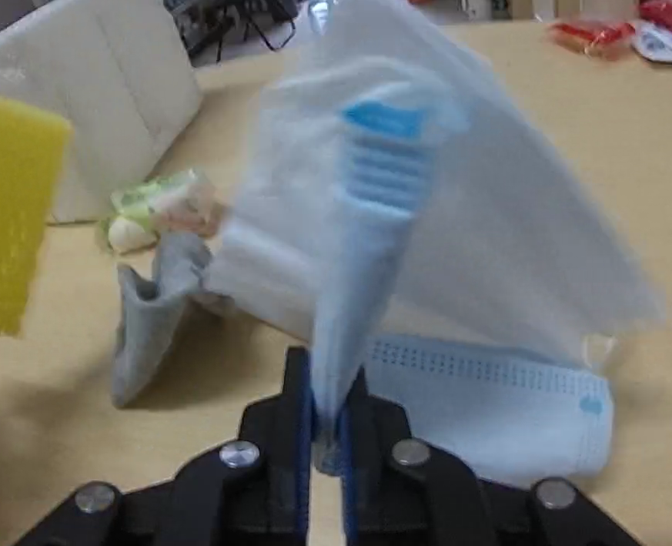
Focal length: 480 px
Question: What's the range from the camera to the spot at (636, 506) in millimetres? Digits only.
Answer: 147

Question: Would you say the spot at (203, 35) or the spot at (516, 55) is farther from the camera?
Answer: spot at (203, 35)

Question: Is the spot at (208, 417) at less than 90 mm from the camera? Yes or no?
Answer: no

